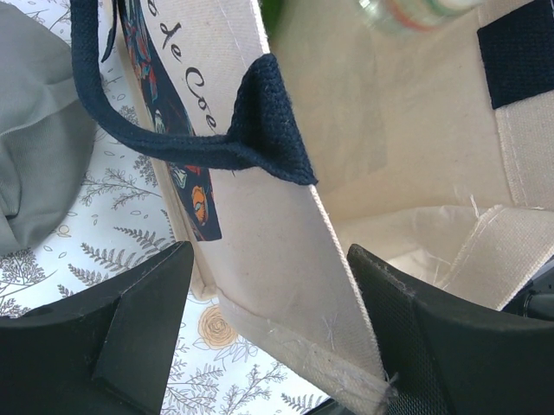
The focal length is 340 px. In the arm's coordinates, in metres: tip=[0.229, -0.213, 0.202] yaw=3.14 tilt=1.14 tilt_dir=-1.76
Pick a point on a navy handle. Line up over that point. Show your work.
Navy handle: pixel (262, 138)
Where the gripper would land: (195, 270)
Gap right in the picture ≈ -0.024 m (measured in the arm's xy plane; from this camera angle, the point appears right of the landing spot)
Gap up in the picture ≈ 0.025 m
Picture right, in the arm's axes = (cos(yaw), sin(yaw)) = (cos(3.14), sin(3.14)) = (-1.000, 0.002)
Picture up, in the arm's axes = (-sin(yaw), cos(yaw)) = (-0.002, -1.000)
Move = gap right * picture right + gap up * picture up = -0.024 * (-1.000, 0.002) + 0.025 * (-0.002, -1.000) = (0.024, -0.025) m
New position = tip + move = (0.229, -0.213) + (0.024, -0.025) = (0.253, -0.238) m
Length of the move = sqrt(0.024^2 + (-0.025)^2) = 0.035 m
Lined up before moving (within 0.02 m)? 0.035 >= 0.02, so no
